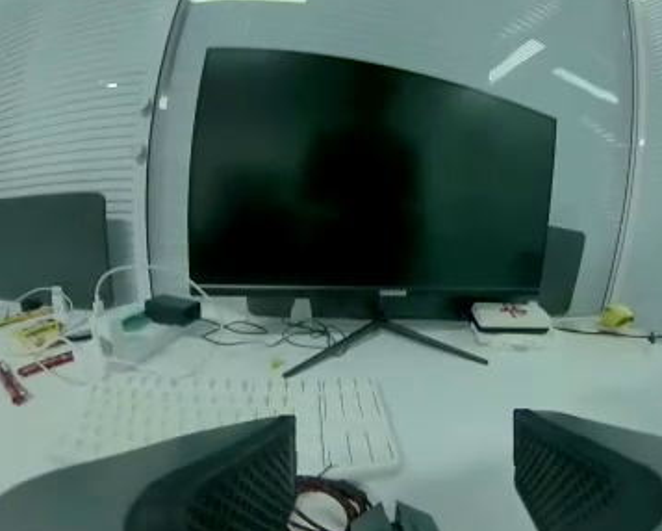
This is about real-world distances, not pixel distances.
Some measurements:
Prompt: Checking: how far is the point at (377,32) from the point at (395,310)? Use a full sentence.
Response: In the real scene, the point at (377,32) and the point at (395,310) are separated by 588 mm, point to point.

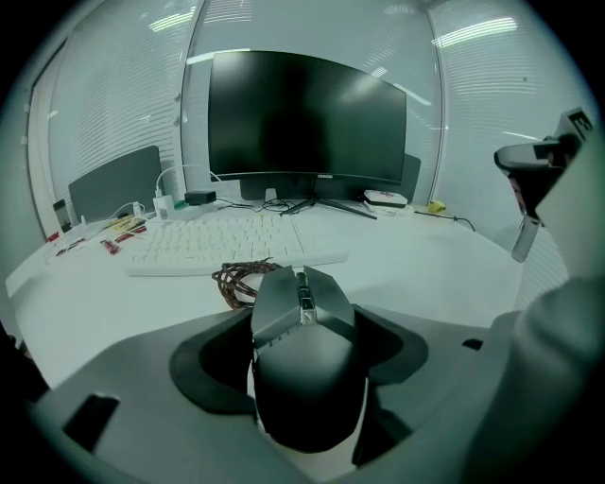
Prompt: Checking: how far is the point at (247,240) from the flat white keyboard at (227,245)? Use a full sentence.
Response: In the real scene, the point at (247,240) and the flat white keyboard at (227,245) are separated by 30 mm, point to point.

